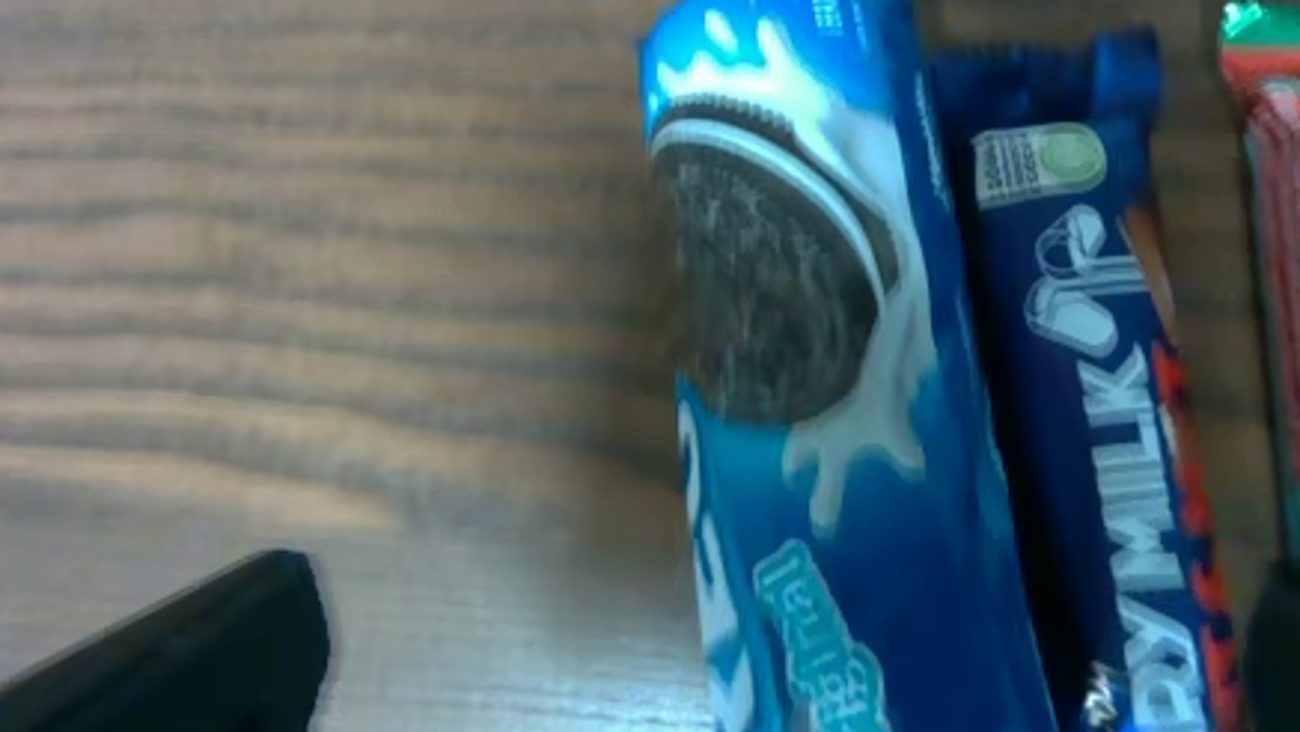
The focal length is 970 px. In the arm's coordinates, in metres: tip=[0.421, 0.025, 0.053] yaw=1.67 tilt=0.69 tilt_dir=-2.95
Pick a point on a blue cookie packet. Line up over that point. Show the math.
Blue cookie packet: at (879, 700)
Where the gripper would land: (783, 588)
Offset right in the picture ≈ 0.011 m
Offset up in the picture ≈ -0.012 m
Picture right, in the arm's axes = (cos(yaw), sin(yaw)) = (cos(1.67), sin(1.67)) = (-0.099, 0.995)
Picture up, in the arm's axes = (-sin(yaw), cos(yaw)) = (-0.995, -0.099)
Move = offset right × picture right + offset up × picture up = 0.011 × (-0.099, 0.995) + (-0.012) × (-0.995, -0.099) = (0.011, 0.012) m
Target = tip + move = (0.421, 0.025) + (0.011, 0.012) = (0.432, 0.037) m
Distance to move = √(0.011² + 0.012²) = 0.016 m
Already lined up (within 0.02 m)? 0.016 < 0.02, so yes
